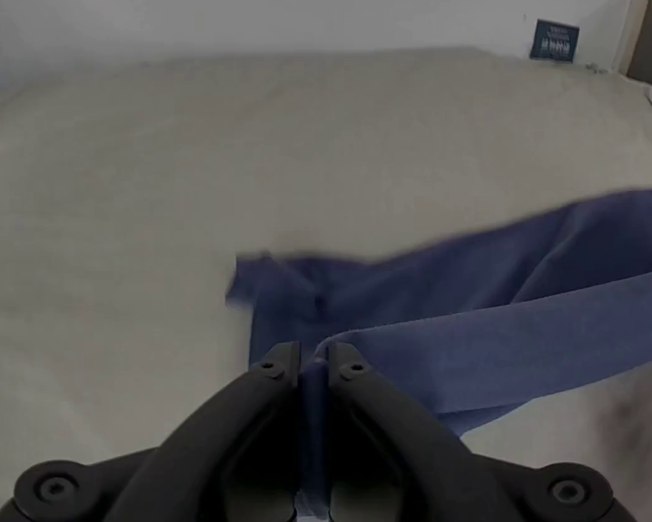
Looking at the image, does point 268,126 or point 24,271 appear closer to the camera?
point 24,271

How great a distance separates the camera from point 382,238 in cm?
36.0

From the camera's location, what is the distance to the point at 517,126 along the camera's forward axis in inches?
20.22

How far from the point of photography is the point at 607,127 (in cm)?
53.0

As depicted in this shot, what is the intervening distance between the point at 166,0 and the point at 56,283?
2.442ft

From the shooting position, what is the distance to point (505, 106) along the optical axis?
0.561 metres

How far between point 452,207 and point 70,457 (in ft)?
1.472

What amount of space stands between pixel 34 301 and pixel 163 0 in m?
0.768

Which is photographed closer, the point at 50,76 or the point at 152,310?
the point at 152,310

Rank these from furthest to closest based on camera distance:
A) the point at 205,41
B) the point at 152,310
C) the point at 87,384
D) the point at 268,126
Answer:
the point at 205,41 > the point at 268,126 > the point at 152,310 > the point at 87,384

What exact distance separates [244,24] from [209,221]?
2.099 ft

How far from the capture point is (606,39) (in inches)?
29.70

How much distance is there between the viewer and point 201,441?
6.6 cm

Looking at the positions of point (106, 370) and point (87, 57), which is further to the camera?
point (87, 57)

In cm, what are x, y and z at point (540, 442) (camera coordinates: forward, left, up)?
(23.4, -17.0, -15.5)

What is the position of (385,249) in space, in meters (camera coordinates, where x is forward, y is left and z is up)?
(0.352, -0.059, 0.011)

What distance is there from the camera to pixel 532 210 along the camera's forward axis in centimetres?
38.9

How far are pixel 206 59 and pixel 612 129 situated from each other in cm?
90.8

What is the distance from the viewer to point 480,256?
0.338 m

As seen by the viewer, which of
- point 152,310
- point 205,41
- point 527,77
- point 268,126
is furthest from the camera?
point 205,41

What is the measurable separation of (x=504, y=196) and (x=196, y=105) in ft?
1.651

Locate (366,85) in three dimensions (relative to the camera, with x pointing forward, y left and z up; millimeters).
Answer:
(596, -79, 321)

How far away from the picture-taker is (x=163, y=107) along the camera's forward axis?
1.757ft
